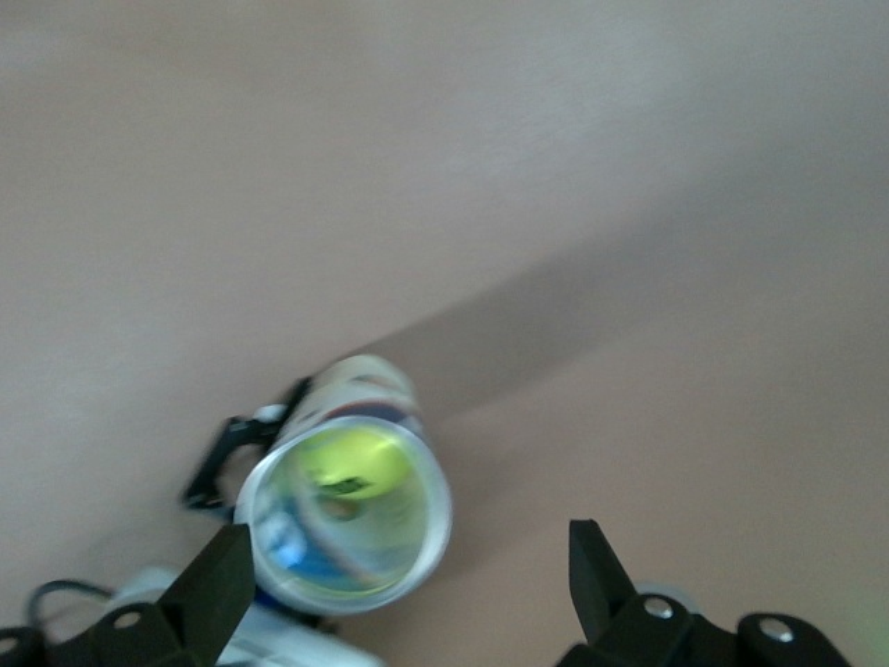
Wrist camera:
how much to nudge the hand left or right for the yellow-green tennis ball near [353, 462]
Left by 3.6 cm

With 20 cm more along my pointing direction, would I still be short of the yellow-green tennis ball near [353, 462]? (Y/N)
N

